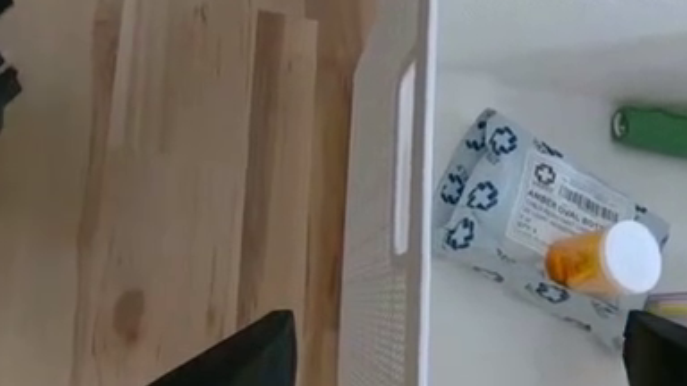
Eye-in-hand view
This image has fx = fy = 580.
the spot at pixel <305, 74> / the spot at pixel <585, 106> distance (millimetres): 239
range offset the white cap at <605, 256> behind the spot at pixel <426, 2> (millimetres): 103
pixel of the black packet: Not visible
